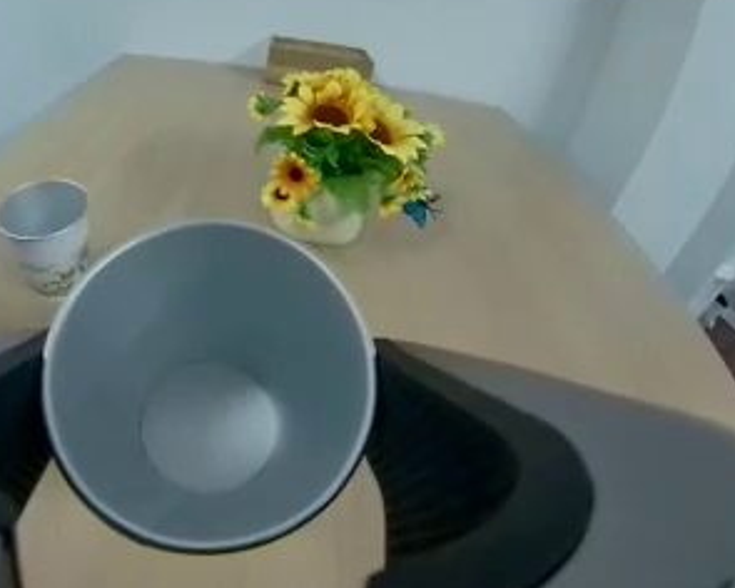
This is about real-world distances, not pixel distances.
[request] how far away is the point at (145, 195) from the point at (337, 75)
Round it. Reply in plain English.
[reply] The point at (337, 75) and the point at (145, 195) are 25 cm apart.
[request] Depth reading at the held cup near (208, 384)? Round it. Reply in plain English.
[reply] Relative to the camera, the held cup near (208, 384) sits at a depth of 11 cm.
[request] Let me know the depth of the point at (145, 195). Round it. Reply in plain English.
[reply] The distance from the camera to the point at (145, 195) is 37 cm.
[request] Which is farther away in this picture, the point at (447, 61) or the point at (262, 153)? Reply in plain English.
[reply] Seen from the camera, of the point at (447, 61) and the point at (262, 153) the further one is the point at (447, 61).
